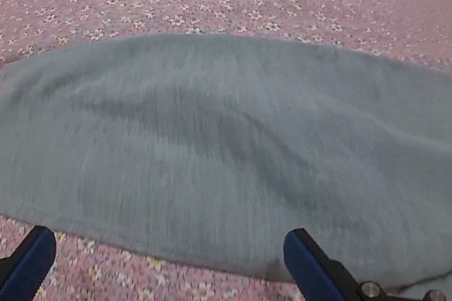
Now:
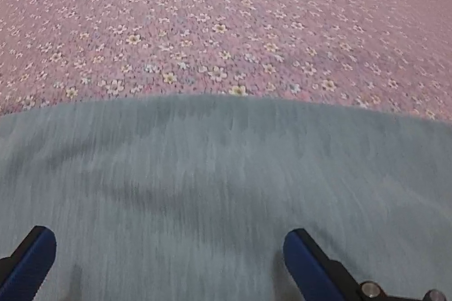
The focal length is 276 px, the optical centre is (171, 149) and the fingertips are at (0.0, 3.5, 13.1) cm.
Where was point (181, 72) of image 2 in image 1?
[148, 20]
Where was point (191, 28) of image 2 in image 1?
out of view
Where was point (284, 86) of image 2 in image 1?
[232, 27]
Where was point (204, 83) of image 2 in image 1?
[166, 27]
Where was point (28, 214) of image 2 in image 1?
[26, 132]
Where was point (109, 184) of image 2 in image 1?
[90, 102]
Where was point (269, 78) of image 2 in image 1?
[219, 22]
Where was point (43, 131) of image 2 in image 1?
[40, 69]
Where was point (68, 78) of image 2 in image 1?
[60, 31]
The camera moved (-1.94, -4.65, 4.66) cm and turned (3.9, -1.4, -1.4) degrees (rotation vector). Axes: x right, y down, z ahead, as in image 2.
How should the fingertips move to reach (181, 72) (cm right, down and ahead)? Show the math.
In image 1: (148, 20)
Lens distortion: too large to triangulate
Depth by eye ≈ 20.0 cm
Right of the camera = (x − centre x) × depth ÷ focal length = (181 − 171) × 20.0 ÷ 276 = 0.7 cm
Down from the camera = (y − centre y) × depth ÷ focal length = (72 − 149) × 20.0 ÷ 276 = -5.6 cm
From the fingertips = (right, down, depth) − fingertips = (0.7, -5.6, 20.0) − (0.0, 3.5, 13.1) = (0.7, -9.1, 6.9) cm
Between the fingers? no
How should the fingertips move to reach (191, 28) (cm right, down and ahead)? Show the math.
In image 1: out of view, so can't triangulate
Depth by eye ≈ 22.6 cm
Right of the camera ≈ 1.8 cm
Down from the camera ≈ -10.6 cm
From the fingertips = (right, down, depth) − fingertips = (1.8, -10.6, 22.6) − (0.0, 3.5, 13.1) = (1.8, -14.1, 9.5) cm
Between the fingers? no
